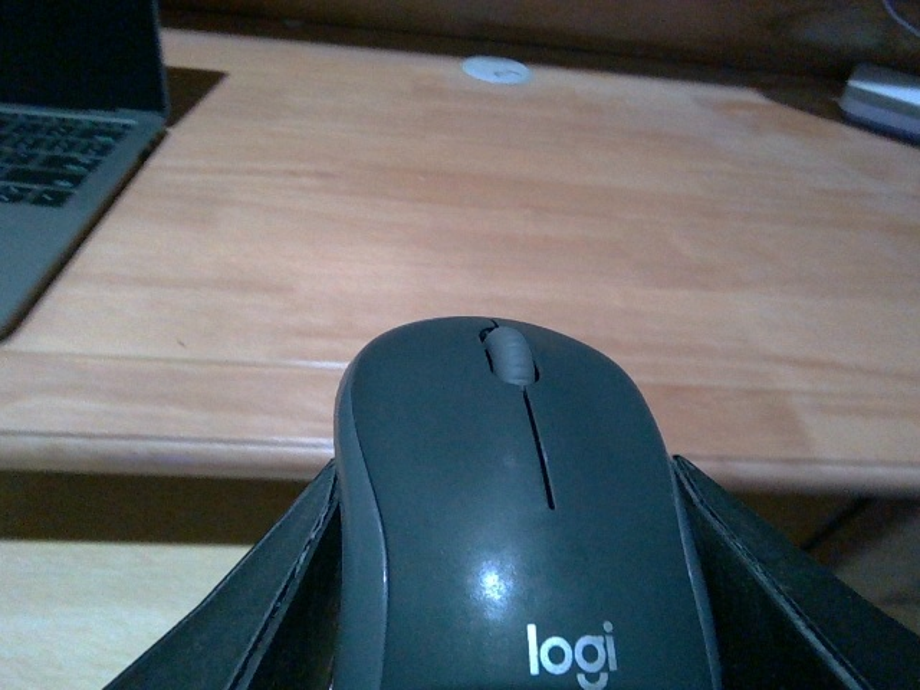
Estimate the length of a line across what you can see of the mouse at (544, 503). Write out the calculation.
Actual size ≈ 5.1 cm
Edge pixels: (342, 503), (679, 503)
Size in the image = 679 - 342 = 337 px
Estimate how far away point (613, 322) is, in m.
0.29
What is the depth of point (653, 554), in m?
0.08
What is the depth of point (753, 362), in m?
0.28
